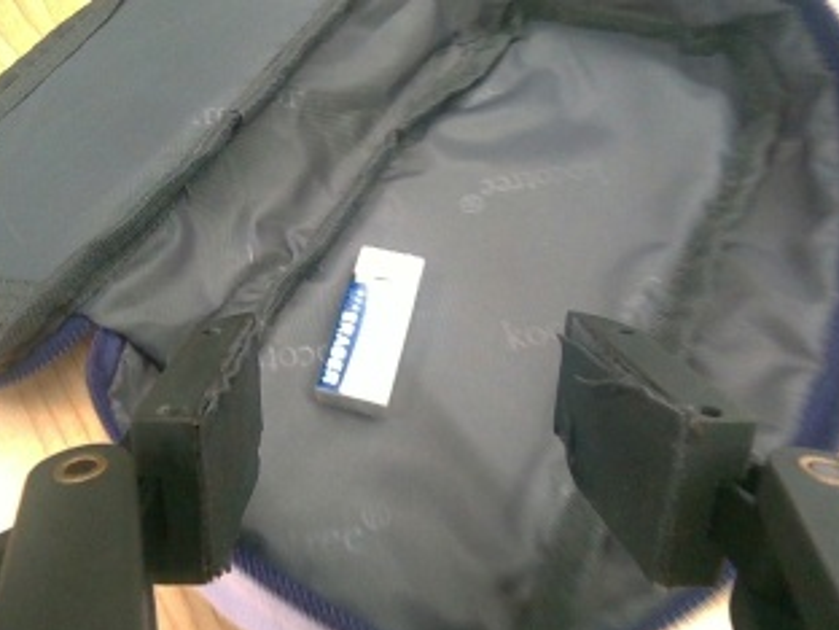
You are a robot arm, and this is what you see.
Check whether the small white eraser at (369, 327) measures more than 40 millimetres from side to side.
nope

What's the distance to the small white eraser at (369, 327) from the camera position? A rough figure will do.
149 millimetres

